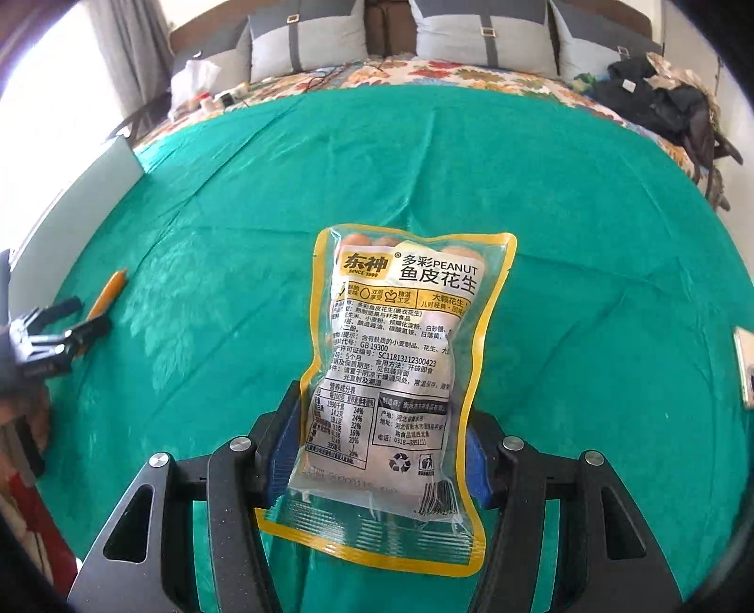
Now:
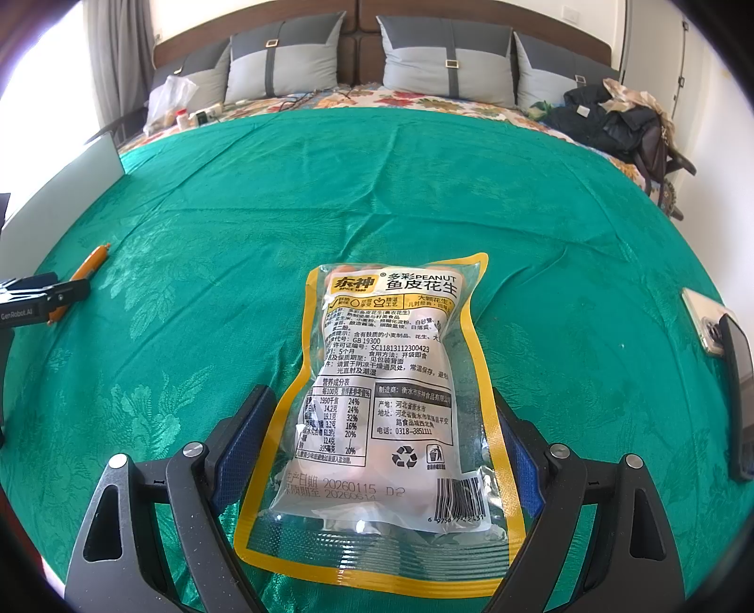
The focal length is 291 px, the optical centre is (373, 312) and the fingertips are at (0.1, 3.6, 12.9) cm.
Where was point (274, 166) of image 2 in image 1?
[296, 168]
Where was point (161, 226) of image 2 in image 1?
[177, 248]
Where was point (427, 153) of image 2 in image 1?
[470, 147]
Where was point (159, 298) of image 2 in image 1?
[177, 345]
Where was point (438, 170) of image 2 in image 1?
[484, 172]
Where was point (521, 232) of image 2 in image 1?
[579, 268]
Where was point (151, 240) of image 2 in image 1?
[167, 266]
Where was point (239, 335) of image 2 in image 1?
[260, 403]
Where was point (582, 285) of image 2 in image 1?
[640, 338]
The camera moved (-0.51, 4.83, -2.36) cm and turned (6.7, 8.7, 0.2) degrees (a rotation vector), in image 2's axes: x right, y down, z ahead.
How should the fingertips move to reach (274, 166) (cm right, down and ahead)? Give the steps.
Match in image 1: (296, 168)
Lens distortion: too large to triangulate
Depth ~ 27.0 cm
Right of the camera ~ -10.6 cm
Down from the camera ~ -15.7 cm
From the fingertips = (right, down, depth) - fingertips = (-10.6, -15.7, 27.0) - (0.1, 3.6, 12.9) = (-10.7, -19.3, 14.1) cm
If I closed now, would that point be between the fingertips? no
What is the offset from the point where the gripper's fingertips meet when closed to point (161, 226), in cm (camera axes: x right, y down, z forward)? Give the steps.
Match in image 1: (177, 248)
Lens distortion: too large to triangulate
Depth ~ 21.1 cm
Right of the camera ~ -19.9 cm
Down from the camera ~ -8.1 cm
From the fingertips = (right, down, depth) - fingertips = (-19.9, -8.1, 21.1) - (0.1, 3.6, 12.9) = (-20.0, -11.7, 8.2) cm
If I closed now, would that point be between the fingertips? no
